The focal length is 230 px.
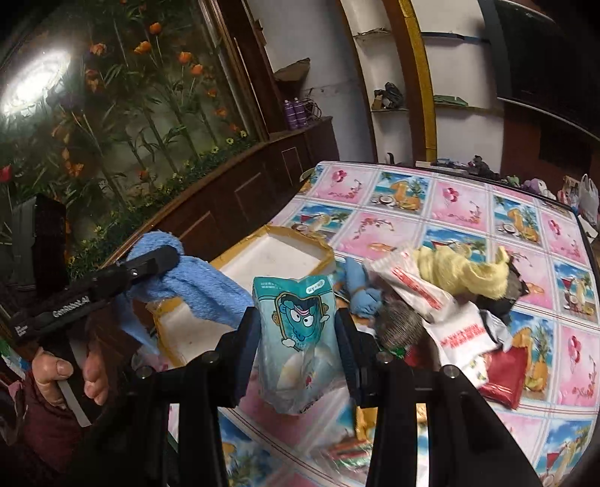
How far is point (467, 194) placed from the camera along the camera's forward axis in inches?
15.71

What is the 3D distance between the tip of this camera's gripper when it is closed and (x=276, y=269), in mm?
285

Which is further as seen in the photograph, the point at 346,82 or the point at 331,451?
the point at 346,82

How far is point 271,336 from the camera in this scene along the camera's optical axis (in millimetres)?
109

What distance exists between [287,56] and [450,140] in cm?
133.1

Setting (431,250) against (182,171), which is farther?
(182,171)

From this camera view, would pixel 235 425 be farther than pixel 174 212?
No

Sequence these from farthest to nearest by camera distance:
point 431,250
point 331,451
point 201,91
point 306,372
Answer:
point 201,91
point 431,250
point 331,451
point 306,372

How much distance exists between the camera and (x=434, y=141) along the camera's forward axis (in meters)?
1.150

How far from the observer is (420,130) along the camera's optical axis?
3.727 ft

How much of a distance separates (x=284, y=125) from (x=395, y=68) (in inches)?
33.50

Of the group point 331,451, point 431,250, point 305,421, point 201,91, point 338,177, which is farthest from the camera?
point 201,91

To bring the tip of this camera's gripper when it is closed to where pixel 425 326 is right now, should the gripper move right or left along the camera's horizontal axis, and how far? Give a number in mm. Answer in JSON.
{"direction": "right", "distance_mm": 132}

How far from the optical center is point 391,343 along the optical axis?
0.210m

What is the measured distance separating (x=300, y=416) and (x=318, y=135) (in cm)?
161.3

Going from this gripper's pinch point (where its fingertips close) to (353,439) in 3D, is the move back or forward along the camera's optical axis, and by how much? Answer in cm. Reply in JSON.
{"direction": "forward", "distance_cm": 5.3}

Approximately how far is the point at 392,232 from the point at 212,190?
0.970 m

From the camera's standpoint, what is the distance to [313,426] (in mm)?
205

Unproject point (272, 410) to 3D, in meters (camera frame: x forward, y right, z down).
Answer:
(0.230, -0.030, 0.186)

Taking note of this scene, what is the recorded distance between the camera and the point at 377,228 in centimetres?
42.3

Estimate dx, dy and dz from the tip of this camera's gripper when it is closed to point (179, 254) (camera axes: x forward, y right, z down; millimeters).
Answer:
(44, -98, -36)

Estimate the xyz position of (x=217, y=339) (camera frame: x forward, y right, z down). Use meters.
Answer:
(0.323, -0.123, 0.132)

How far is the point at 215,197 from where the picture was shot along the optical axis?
112.3 cm

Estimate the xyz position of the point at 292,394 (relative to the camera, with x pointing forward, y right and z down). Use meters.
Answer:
(0.104, -0.002, 0.072)

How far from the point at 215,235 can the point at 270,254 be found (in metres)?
0.836

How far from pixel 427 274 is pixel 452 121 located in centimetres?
136.4

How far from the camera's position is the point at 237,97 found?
1.120 metres
